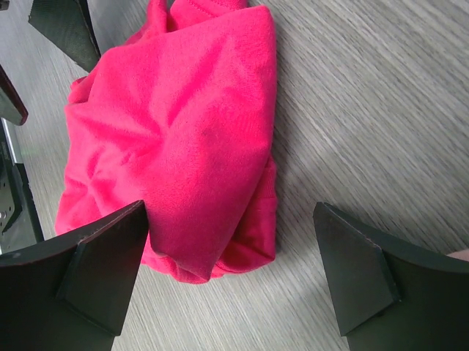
Sideways, where's the cloth at column 170, row 117 compared to the fingertips?
A: 4.0 centimeters right
B: 4.0 centimeters left
Answer: B
What's the depth to the cloth at column 170, row 117?
A: 18.5 centimeters
B: 9.2 centimeters
Answer: A
